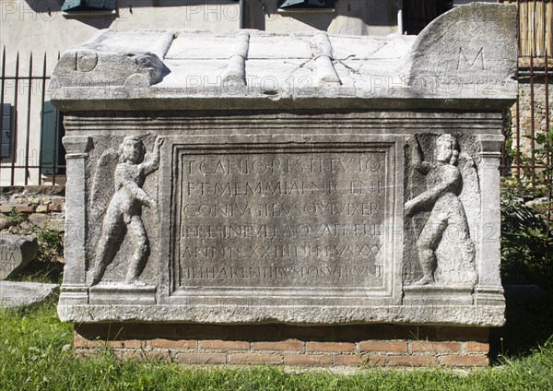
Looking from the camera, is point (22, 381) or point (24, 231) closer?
point (22, 381)

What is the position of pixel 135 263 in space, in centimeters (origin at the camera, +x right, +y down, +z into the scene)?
(-86, 41, 364)

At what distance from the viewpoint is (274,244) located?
364 cm

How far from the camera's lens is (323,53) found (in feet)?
13.5

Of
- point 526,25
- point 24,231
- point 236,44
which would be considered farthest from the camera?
point 526,25

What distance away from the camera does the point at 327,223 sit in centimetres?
362

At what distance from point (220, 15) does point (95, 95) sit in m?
6.83

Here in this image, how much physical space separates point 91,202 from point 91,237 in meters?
0.22

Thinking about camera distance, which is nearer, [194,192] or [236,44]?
[194,192]

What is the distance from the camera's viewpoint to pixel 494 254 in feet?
11.7

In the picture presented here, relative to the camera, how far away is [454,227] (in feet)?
11.8

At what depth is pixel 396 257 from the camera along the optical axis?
360cm

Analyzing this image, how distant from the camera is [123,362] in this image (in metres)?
3.53

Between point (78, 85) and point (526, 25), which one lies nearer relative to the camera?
point (78, 85)

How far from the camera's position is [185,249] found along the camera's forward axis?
3662 mm

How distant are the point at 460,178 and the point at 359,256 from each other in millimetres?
767

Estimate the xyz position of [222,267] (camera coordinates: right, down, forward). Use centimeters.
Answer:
(-33, 44, 365)

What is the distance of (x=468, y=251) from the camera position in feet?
11.8

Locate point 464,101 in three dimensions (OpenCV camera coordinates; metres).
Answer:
(1.12, -0.56, 3.57)

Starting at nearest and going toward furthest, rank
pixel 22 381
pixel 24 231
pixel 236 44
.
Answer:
pixel 22 381, pixel 236 44, pixel 24 231

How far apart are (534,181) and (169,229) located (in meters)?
4.43

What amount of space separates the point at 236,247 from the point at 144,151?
0.82 metres

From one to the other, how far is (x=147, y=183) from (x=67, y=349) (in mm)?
1142
